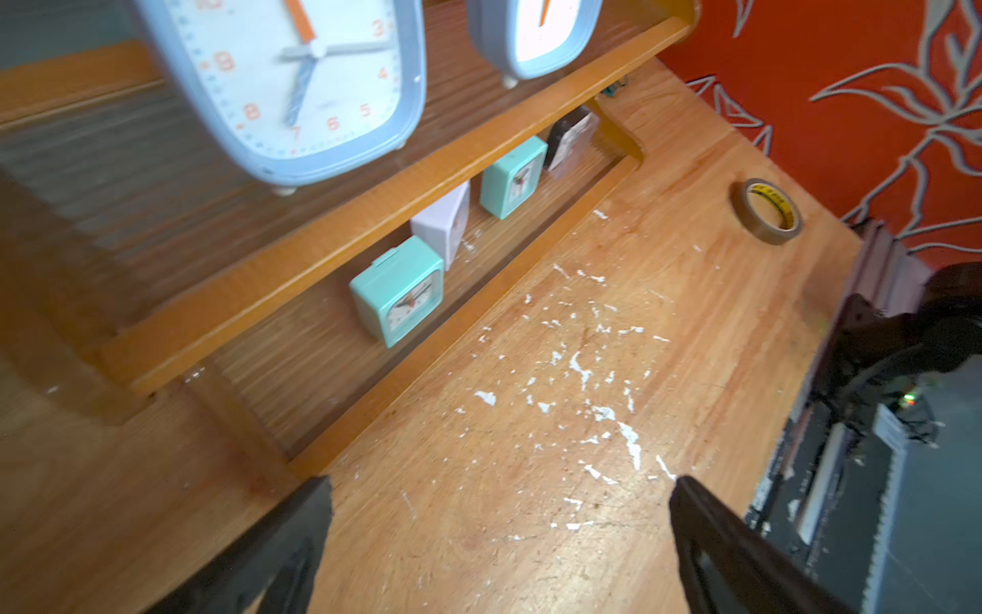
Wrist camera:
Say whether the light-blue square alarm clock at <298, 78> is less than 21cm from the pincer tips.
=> Yes.
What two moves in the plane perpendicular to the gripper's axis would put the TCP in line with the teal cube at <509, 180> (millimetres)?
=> 12mm right and 36mm up.
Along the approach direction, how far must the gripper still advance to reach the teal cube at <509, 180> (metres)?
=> 0.259m.
